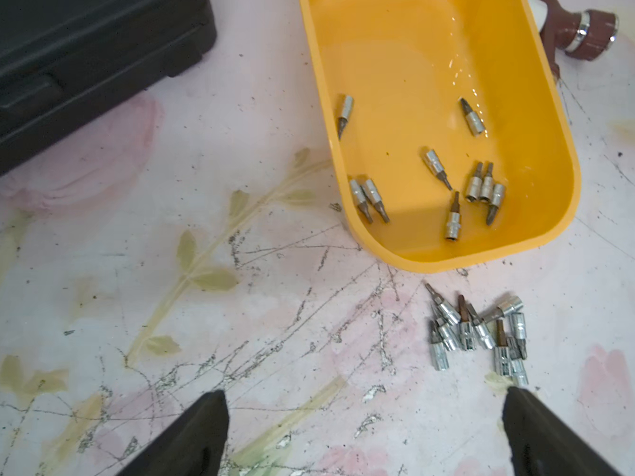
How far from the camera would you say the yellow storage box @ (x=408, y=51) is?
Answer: 26.4 cm
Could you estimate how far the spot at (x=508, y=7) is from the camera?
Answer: 21.7 cm
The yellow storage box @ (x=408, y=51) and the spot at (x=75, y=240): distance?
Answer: 28.1 cm
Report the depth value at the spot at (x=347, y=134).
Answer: 25.1 cm
